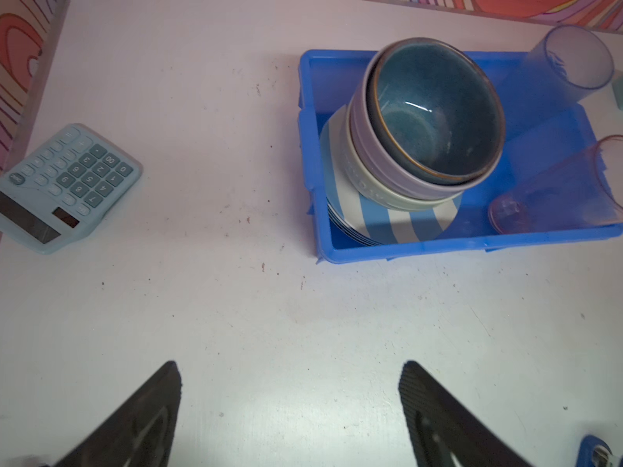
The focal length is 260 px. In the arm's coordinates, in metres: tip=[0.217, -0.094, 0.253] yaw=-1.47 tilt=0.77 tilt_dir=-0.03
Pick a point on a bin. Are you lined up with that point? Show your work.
Bin: at (441, 244)
Where the gripper would land if lowered straight down: (264, 333)
Gap right in the picture ≈ 0.179 m
Gap up in the picture ≈ 0.085 m
Picture right, in the arm's axes = (cos(yaw), sin(yaw)) = (cos(-1.47), sin(-1.47)) = (0.101, -0.995)
Picture up, in the arm's axes = (-sin(yaw), cos(yaw)) = (0.995, 0.101)
Move = gap right × picture right + gap up × picture up = 0.179 × (0.101, -0.995) + 0.085 × (0.995, 0.101) = (0.103, -0.170) m
New position = tip + move = (0.217, -0.094) + (0.103, -0.170) = (0.320, -0.264) m
Distance to move = √(0.103² + (-0.170)²) = 0.199 m
Lined up (within 0.02 m)? 0.199 ≥ 0.02, so no
